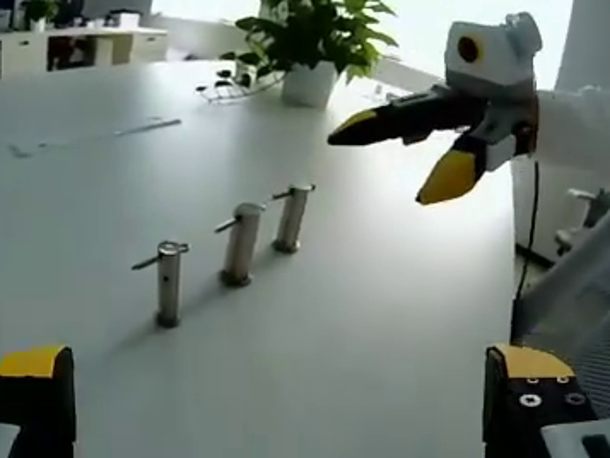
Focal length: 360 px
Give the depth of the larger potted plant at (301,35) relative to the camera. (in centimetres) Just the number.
77.6

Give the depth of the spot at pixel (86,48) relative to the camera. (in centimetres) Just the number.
292.8

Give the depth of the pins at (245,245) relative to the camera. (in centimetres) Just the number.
26.3

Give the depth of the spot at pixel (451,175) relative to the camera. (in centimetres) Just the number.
23.5

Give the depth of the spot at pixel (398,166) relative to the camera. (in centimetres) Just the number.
63.3

